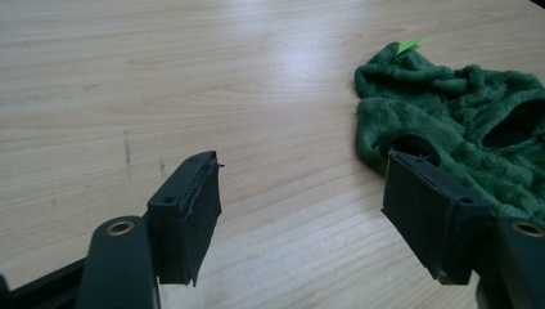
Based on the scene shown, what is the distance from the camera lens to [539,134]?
216 mm

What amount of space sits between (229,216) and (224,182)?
25 millimetres

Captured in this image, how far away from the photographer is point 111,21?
10.89 inches

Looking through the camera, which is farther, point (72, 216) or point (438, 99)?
point (438, 99)

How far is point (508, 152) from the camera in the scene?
0.21m

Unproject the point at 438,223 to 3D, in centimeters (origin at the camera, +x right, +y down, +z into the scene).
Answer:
(4.3, 1.8, 7.1)

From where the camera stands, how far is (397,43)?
0.27 meters

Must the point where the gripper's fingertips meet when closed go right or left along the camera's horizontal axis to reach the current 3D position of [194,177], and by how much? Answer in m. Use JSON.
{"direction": "left", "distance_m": 0.031}

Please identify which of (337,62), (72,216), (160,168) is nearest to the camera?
(72,216)

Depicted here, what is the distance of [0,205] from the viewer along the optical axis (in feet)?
0.52

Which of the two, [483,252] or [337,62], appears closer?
[483,252]

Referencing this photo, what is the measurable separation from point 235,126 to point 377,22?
254 millimetres

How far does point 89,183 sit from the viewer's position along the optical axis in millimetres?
174

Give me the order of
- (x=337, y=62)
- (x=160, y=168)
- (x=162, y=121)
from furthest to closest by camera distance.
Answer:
(x=337, y=62) > (x=162, y=121) > (x=160, y=168)

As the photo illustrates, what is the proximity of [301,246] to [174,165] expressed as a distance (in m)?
0.10

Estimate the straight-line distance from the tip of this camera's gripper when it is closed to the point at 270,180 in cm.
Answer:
8.1

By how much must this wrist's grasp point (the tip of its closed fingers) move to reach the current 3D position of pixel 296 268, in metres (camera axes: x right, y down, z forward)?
(0.004, 0.058, 0.048)

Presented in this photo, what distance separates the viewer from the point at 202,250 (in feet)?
0.26

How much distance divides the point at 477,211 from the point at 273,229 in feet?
0.40

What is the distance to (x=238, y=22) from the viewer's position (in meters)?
0.31

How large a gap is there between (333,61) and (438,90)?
0.343 ft

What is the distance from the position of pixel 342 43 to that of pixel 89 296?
1.057ft

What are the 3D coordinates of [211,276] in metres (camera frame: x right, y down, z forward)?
(-0.034, 0.067, 0.153)

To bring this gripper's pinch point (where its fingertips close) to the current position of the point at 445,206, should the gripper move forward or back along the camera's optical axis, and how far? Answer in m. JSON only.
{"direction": "back", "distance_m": 0.044}

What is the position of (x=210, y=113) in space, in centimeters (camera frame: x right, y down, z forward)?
(-5.0, -3.2, 22.2)

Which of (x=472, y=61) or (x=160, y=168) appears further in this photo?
(x=472, y=61)

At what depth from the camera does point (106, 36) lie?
0.26 meters
